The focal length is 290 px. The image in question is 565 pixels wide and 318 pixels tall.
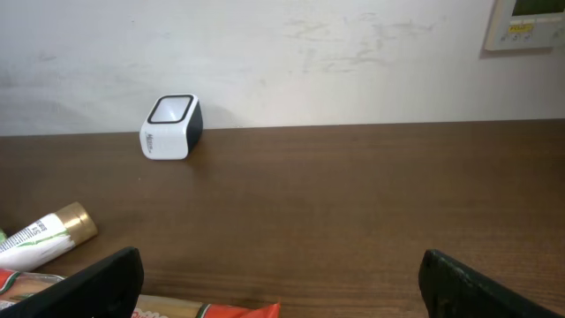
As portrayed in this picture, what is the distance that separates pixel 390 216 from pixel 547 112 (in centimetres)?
48.3

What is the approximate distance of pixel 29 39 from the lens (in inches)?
23.07

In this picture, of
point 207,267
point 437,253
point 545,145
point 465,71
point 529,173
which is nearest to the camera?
point 437,253

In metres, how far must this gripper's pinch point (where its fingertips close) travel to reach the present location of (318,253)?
0.235

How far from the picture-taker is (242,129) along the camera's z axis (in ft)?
2.081

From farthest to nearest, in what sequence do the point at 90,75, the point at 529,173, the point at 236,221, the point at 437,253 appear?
the point at 90,75 → the point at 529,173 → the point at 236,221 → the point at 437,253

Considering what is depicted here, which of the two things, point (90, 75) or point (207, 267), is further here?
point (90, 75)

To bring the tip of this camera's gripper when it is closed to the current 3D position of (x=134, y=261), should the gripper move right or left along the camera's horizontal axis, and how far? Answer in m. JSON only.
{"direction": "left", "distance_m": 0.046}

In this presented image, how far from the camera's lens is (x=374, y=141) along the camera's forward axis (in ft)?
1.760

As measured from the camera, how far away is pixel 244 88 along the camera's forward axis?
59.9 cm

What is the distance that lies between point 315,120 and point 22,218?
524 millimetres

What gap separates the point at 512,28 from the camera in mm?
501

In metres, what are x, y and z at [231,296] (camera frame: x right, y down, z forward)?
(-0.047, 0.134, 0.276)

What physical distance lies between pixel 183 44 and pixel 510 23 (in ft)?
1.968

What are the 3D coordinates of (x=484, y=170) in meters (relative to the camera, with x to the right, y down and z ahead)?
(0.308, 0.019, 0.429)

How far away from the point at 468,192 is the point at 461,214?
0.054 metres

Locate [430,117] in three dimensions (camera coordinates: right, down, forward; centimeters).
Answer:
(31.4, -8.4, 59.6)

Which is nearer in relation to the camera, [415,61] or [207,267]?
[207,267]

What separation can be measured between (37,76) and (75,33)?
0.494 feet

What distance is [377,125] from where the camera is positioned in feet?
1.971

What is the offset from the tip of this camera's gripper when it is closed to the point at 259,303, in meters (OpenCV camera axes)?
(-0.019, 0.101, 0.172)

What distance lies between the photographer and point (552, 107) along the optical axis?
1.853ft

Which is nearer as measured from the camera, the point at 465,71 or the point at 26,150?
the point at 465,71

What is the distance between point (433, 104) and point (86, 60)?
725mm

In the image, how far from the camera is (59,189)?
47.3cm

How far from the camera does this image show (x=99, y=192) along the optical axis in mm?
455

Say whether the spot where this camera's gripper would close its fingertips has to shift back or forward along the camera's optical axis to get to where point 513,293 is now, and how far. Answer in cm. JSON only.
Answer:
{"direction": "back", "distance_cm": 3.0}
